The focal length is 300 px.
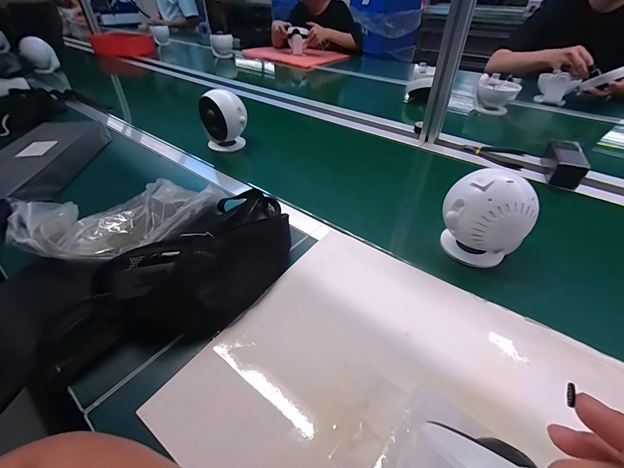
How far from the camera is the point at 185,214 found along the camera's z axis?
0.472 metres

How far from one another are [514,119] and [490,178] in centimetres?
102.8

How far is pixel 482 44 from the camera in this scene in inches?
51.52

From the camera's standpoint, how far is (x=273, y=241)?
0.432m

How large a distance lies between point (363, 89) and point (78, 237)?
81.85 inches

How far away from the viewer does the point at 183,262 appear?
349 mm

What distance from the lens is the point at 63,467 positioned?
8.64 inches

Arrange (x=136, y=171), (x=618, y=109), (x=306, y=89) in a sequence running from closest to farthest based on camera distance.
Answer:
(x=136, y=171) < (x=618, y=109) < (x=306, y=89)

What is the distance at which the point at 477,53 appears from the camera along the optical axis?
1.332m

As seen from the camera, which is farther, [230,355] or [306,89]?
[306,89]

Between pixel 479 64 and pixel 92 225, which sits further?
pixel 479 64

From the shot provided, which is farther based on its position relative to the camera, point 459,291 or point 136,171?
point 136,171

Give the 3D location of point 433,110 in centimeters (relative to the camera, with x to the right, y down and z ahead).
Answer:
(30.1, -30.6, 73.3)

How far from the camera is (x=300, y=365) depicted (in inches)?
13.20

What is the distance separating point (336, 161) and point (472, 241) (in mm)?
573

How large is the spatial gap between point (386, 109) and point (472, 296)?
2.127m

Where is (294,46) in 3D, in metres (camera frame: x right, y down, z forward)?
(-0.088, -0.971, 1.541)

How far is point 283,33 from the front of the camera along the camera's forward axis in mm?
1509

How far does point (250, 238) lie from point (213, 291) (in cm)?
8.4

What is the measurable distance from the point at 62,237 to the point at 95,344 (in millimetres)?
181

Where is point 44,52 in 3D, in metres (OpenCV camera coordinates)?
(-1.151, -0.784, 1.280)

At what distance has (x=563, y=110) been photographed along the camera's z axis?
1007 millimetres

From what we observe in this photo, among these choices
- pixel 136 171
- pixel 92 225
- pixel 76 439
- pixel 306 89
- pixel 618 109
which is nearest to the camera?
pixel 76 439
